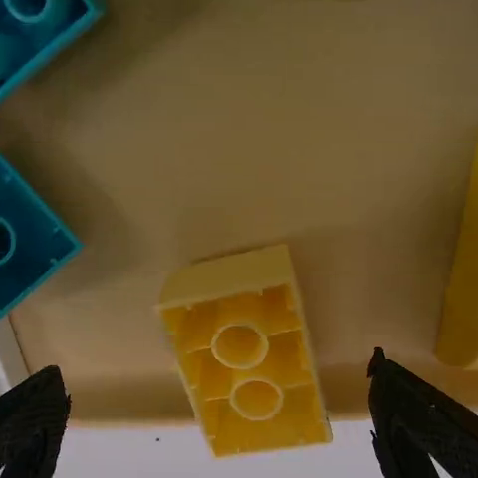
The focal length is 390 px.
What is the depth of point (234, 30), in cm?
8.7
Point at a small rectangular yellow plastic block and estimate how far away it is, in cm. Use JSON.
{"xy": [230, 311], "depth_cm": 9.0}
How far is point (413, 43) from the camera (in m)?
0.085
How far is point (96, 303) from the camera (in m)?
0.115
